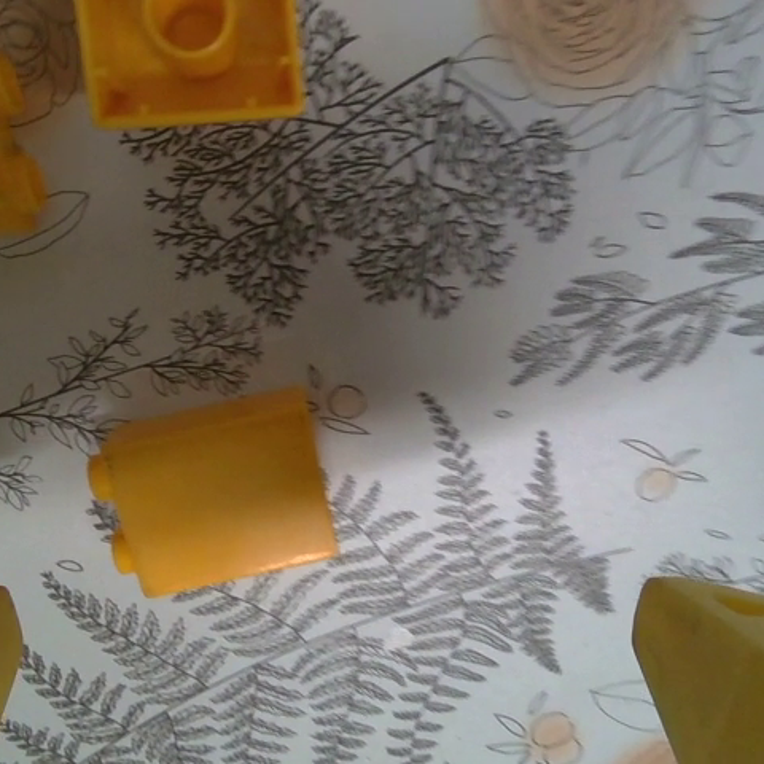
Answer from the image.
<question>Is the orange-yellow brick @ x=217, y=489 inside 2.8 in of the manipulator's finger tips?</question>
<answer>yes</answer>
